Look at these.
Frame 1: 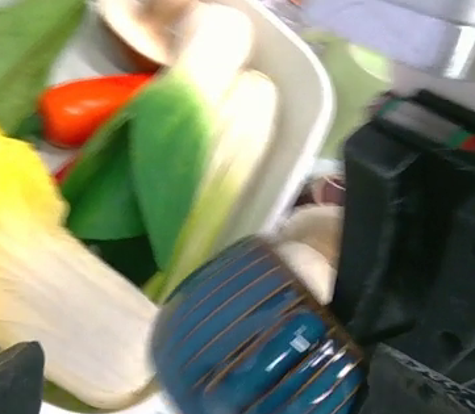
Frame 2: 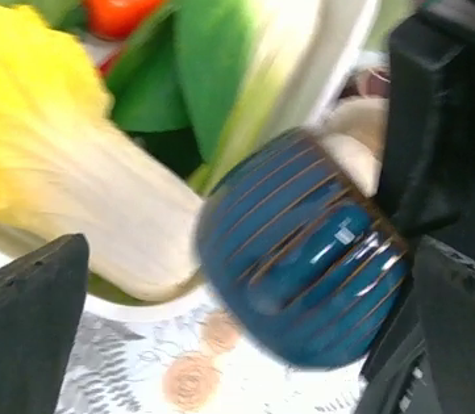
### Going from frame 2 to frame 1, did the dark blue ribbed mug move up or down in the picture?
down

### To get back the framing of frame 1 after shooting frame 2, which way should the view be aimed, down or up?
up

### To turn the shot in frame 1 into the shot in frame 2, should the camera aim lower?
yes

